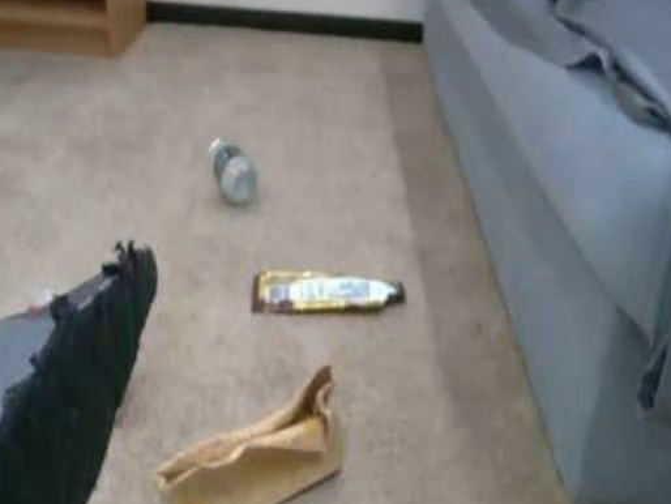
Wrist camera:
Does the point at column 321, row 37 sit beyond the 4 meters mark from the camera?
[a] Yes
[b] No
b
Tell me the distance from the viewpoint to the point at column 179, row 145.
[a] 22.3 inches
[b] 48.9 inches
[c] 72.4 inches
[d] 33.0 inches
b
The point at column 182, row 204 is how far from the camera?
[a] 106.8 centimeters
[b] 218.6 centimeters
a
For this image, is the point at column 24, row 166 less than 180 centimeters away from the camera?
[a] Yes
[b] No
a
